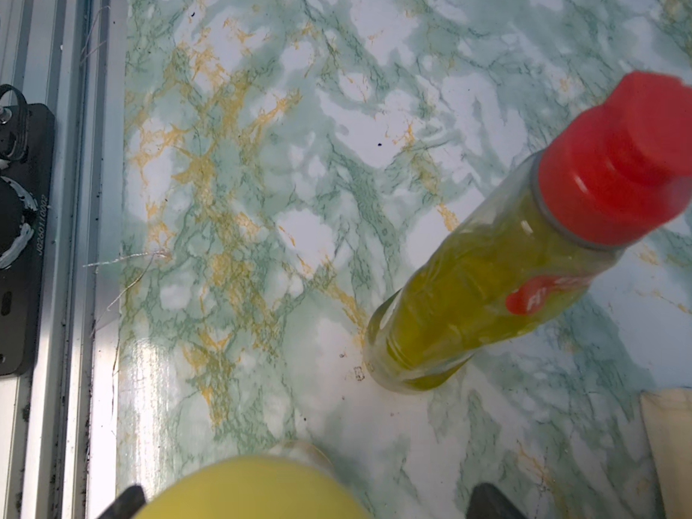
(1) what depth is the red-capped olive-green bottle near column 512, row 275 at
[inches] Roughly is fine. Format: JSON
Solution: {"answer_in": 5}
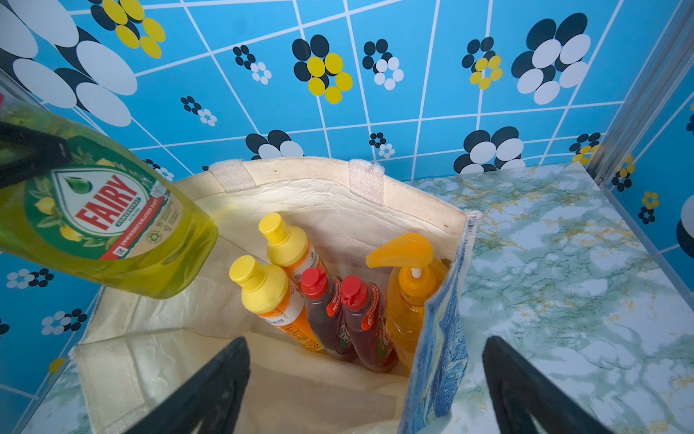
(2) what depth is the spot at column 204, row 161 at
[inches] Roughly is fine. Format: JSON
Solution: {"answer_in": 24}
